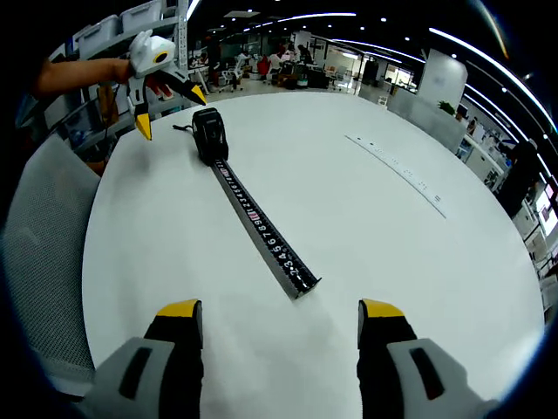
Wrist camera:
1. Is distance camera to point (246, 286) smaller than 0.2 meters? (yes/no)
yes
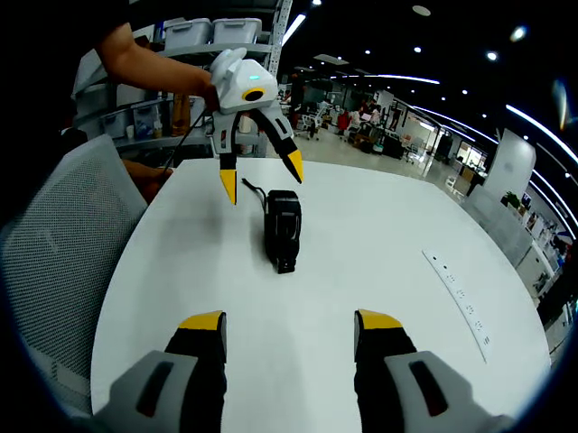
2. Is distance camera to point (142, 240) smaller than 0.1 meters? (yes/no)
no
